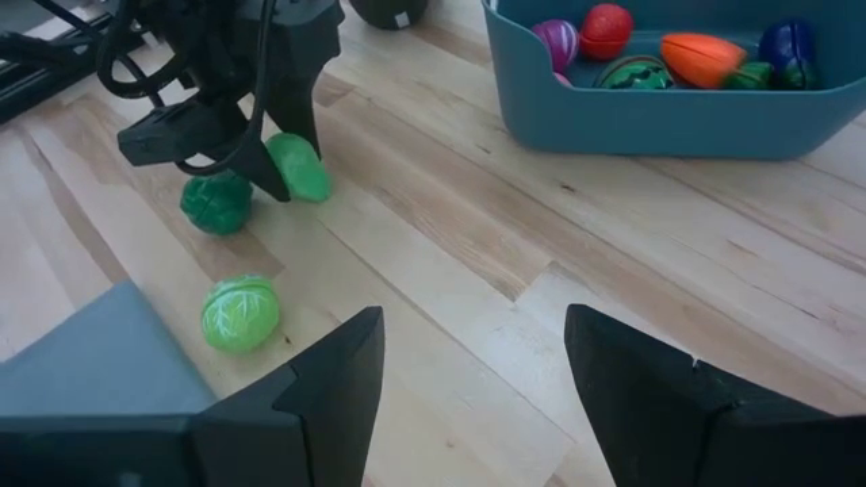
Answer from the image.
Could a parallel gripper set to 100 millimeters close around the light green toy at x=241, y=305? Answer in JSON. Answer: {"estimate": true}
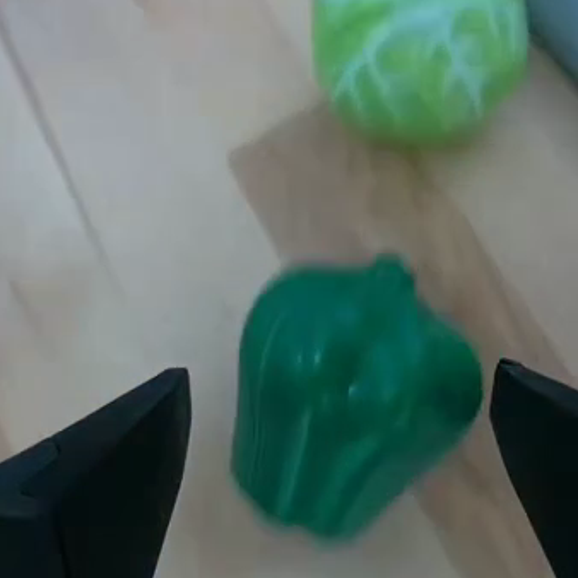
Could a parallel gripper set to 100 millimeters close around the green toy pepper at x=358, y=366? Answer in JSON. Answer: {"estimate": true}
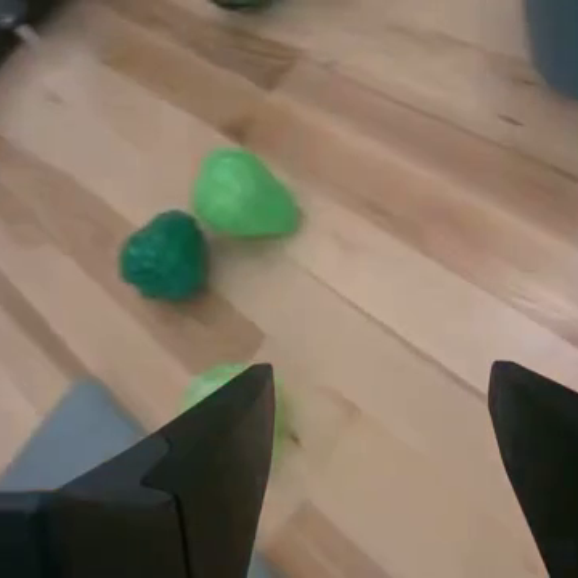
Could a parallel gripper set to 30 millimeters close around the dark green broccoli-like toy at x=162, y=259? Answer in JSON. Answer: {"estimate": false}
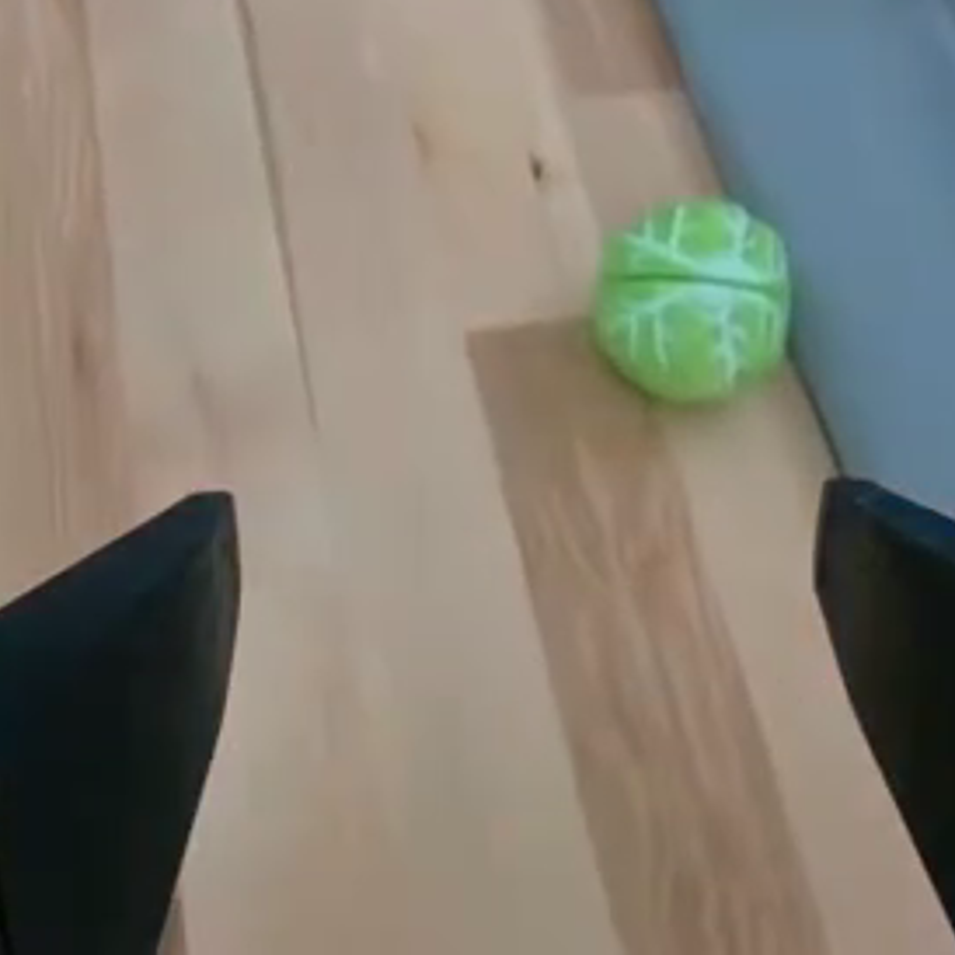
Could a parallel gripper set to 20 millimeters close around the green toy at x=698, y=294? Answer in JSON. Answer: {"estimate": false}
